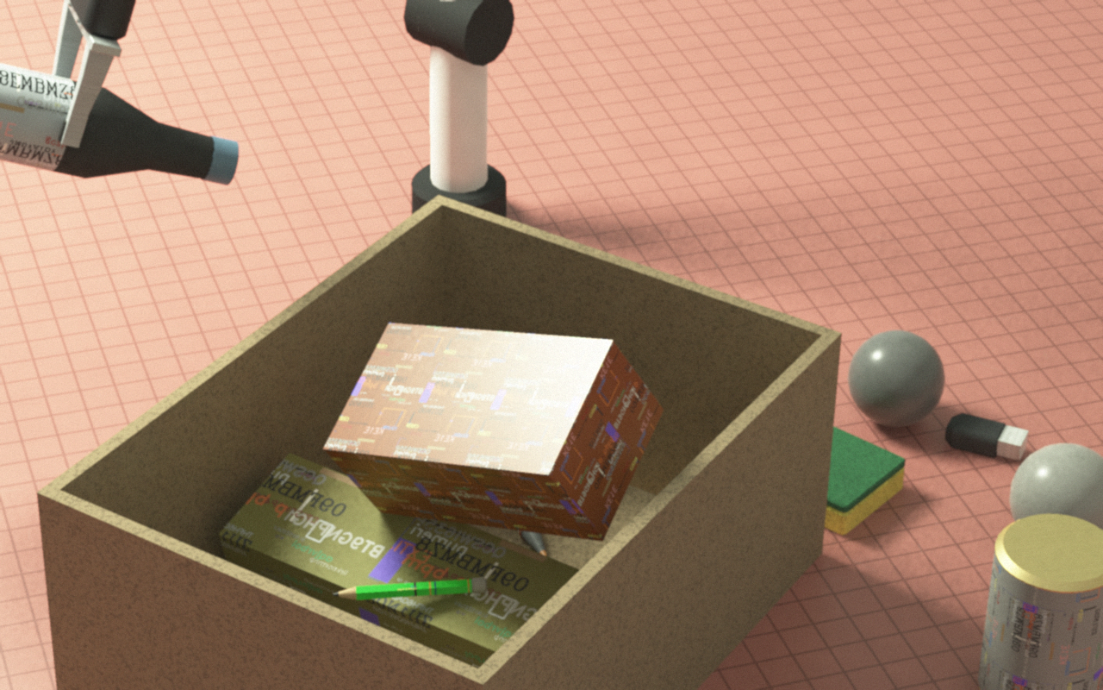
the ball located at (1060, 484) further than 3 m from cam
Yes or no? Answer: No
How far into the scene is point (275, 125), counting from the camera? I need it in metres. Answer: Point (275, 125) sits about 2.29 m away.
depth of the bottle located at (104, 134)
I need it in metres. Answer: Maybe 1.78 m.
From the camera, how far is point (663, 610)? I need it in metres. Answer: Its depth is about 1.62 m.
